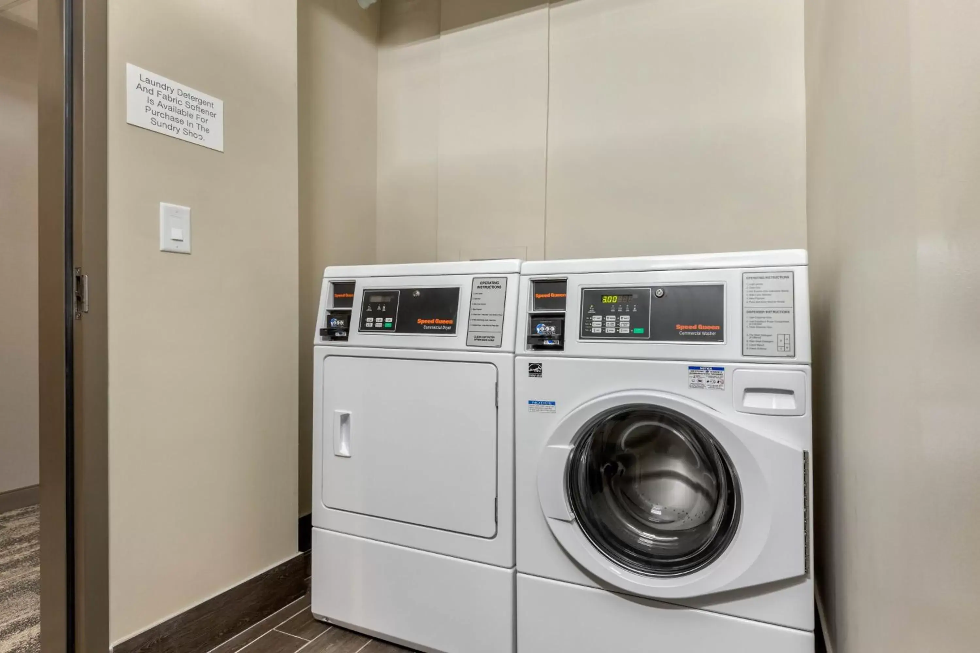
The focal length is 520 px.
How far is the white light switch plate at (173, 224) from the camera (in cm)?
138.4
